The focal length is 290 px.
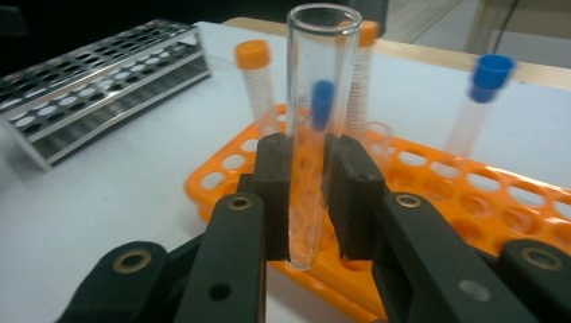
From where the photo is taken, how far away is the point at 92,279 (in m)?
0.053

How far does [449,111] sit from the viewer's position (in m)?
0.317

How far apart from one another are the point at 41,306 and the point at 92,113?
0.214 meters

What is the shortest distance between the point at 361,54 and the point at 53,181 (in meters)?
0.329

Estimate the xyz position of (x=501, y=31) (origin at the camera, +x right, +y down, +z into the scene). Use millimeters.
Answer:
(927, -556, 1243)

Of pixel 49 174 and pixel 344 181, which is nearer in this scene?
pixel 344 181

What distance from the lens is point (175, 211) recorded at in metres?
0.257

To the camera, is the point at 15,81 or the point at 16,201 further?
the point at 15,81

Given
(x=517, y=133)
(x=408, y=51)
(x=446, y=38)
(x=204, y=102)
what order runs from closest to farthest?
(x=517, y=133) < (x=204, y=102) < (x=408, y=51) < (x=446, y=38)

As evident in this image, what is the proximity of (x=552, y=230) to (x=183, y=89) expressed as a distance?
1.364 feet

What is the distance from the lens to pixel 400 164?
20.2cm

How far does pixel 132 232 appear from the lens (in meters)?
0.246

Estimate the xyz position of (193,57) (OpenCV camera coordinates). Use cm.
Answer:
(-12.7, -14.4, 40.4)

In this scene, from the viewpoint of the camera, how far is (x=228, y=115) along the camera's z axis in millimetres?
361

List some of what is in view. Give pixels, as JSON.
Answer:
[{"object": "clear open glass tube", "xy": [313, 101]}]

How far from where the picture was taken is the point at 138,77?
36.6 cm

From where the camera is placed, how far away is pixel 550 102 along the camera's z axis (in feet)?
1.008

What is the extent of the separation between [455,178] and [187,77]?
14.09 inches
